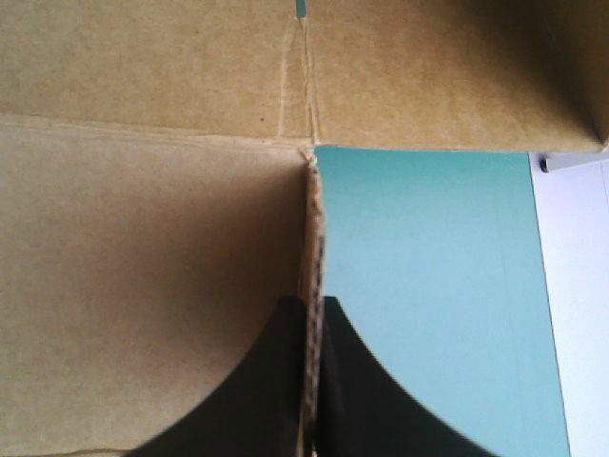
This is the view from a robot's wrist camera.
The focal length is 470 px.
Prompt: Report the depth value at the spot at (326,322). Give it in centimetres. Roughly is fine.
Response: 10 centimetres

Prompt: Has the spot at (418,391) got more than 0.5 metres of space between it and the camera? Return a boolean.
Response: false

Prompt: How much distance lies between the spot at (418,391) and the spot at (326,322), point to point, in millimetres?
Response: 290 millimetres

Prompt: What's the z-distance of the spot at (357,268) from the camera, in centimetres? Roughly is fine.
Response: 34 centimetres

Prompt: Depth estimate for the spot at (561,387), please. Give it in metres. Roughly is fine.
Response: 0.45 metres

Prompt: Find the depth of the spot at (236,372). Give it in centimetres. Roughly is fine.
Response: 8 centimetres

